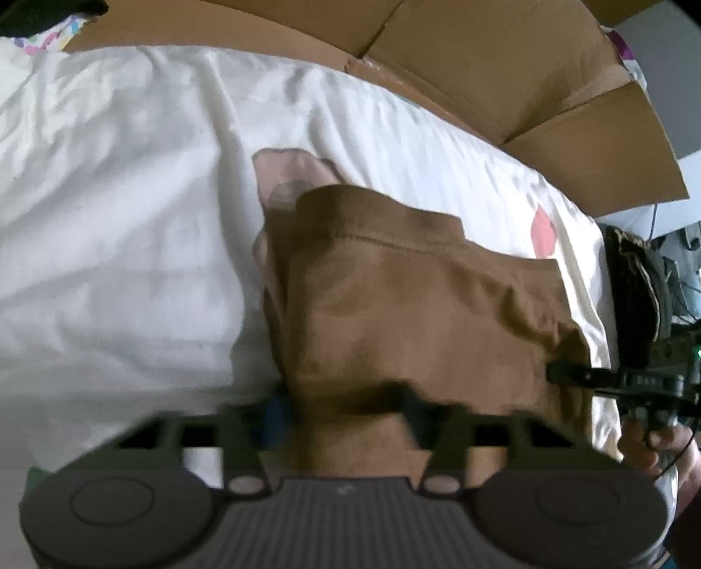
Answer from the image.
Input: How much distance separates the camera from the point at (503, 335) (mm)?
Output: 210 millimeters from the camera.
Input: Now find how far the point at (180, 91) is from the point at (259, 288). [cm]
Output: About 13.2 centimeters apart.
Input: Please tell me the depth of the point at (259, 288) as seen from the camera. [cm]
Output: It's about 14.9 centimeters away.
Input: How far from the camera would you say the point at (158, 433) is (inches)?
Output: 2.8 inches or so.
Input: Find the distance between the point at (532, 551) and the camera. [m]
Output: I'd estimate 0.034 meters.
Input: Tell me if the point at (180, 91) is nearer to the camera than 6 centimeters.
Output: No
